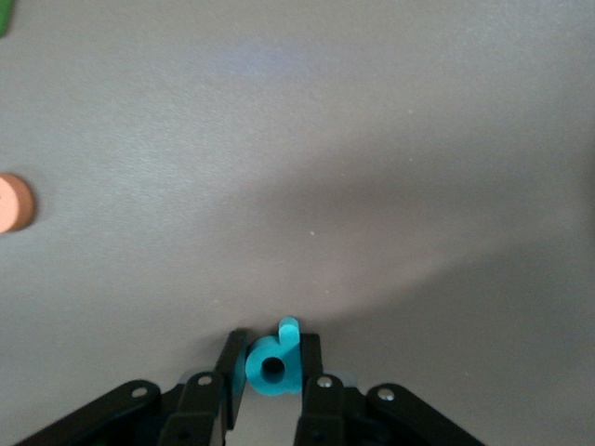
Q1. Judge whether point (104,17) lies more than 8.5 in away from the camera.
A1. No.

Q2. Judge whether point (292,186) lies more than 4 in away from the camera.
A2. Yes.

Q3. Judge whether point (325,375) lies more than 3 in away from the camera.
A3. Yes.

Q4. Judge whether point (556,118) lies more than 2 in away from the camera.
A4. Yes.

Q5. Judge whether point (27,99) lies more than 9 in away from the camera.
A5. No.

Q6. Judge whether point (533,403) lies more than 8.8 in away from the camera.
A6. No.

